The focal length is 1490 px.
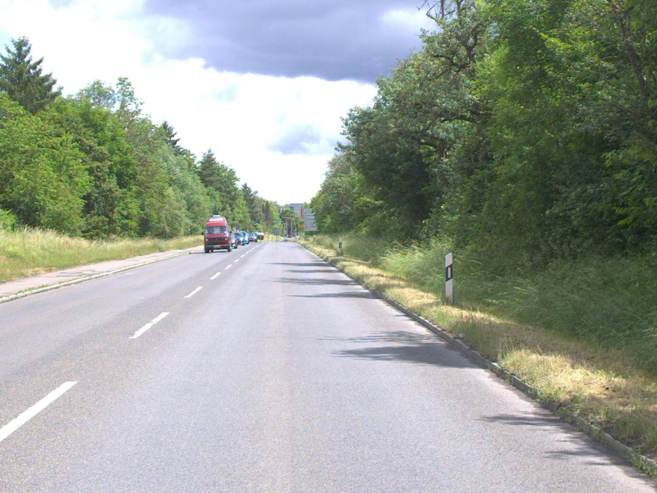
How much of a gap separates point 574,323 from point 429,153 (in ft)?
112

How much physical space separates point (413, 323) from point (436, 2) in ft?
68.7

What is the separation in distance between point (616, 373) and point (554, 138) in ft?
63.7

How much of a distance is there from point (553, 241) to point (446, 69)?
12217 millimetres

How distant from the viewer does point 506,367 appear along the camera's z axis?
16360 millimetres

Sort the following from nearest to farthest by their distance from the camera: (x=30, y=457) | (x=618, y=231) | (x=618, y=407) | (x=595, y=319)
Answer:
1. (x=30, y=457)
2. (x=618, y=407)
3. (x=595, y=319)
4. (x=618, y=231)

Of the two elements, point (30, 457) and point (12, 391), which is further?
point (12, 391)

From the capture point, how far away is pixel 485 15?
41.9 meters

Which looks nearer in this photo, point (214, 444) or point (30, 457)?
point (30, 457)

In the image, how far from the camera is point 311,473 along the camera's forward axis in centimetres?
943

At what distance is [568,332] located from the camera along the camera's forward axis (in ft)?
70.1

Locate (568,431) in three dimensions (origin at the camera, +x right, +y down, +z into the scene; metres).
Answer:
(1.85, 1.41, 11.53)

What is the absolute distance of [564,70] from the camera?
34.6 metres

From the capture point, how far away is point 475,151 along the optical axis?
44.5 m

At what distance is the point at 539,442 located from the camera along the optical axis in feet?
35.8

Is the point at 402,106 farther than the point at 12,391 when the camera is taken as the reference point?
Yes

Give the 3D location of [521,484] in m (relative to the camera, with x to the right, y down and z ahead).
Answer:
(1.16, 1.43, 9.03)

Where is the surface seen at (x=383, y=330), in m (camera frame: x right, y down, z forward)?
(0.84, 1.28, 22.84)

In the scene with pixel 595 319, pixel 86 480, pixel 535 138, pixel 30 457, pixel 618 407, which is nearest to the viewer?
pixel 86 480

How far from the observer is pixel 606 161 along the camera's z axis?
1193 inches

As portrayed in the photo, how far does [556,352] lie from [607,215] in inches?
529

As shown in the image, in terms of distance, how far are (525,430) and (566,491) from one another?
272cm

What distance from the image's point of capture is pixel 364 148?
64944 mm
